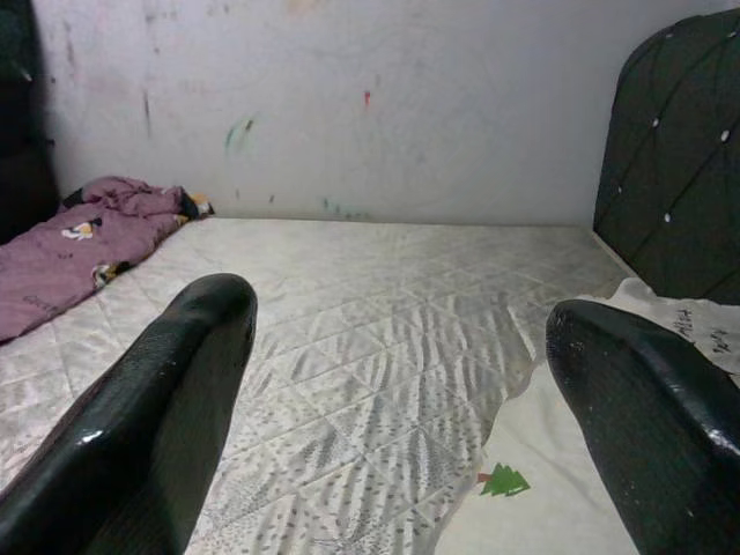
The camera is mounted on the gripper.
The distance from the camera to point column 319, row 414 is 69.5cm.
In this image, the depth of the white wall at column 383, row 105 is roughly 138.3cm.
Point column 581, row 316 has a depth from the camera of 9.1cm.
